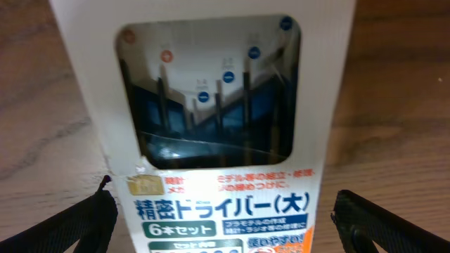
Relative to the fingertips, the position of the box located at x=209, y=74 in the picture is higher.
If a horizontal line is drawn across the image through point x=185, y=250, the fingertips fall above it.
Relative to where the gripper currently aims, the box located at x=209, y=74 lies 0.004 m left and 0.055 m up.
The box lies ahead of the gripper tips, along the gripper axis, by 0.007 m.
